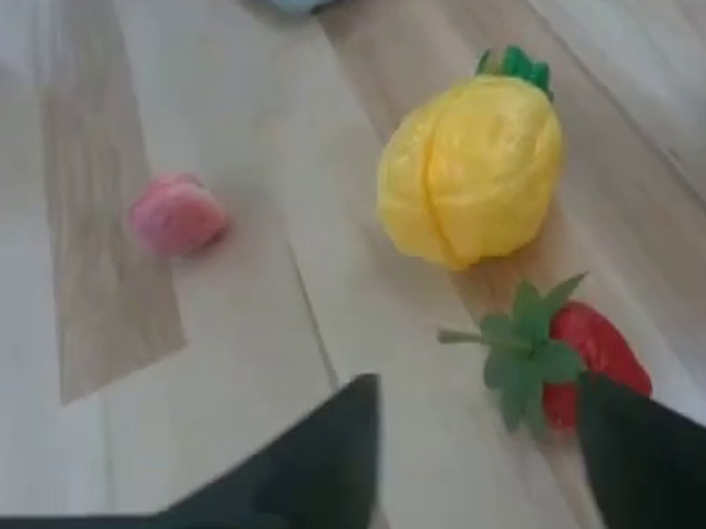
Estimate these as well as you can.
Can I get the width of the pink berry at (177, 214)?
A) 2.6 cm
B) 0.9 cm
C) 4.5 cm
D) 1.5 cm
-> A
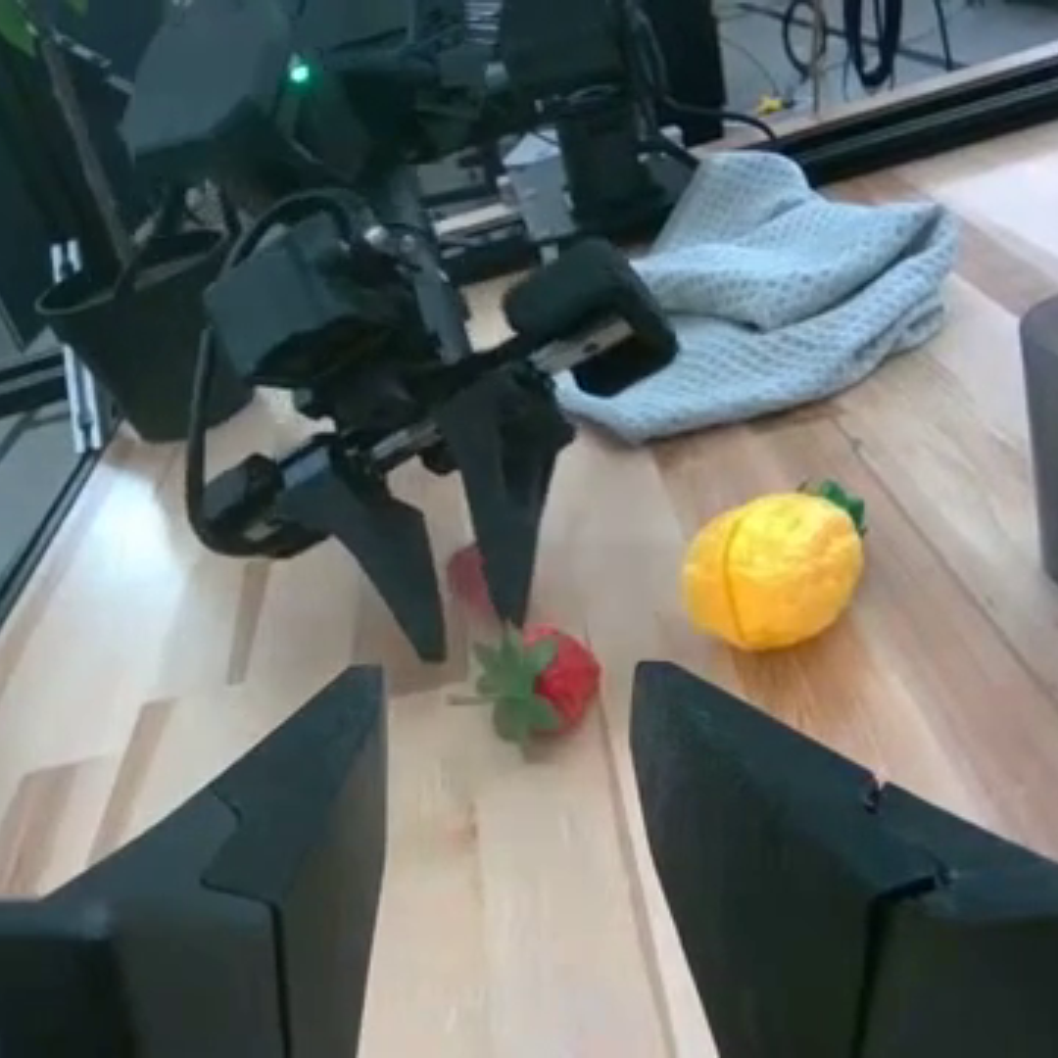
Can I get the width of the red strawberry at (539, 680)?
A) 0.9 cm
B) 1.8 cm
C) 3.5 cm
-> C
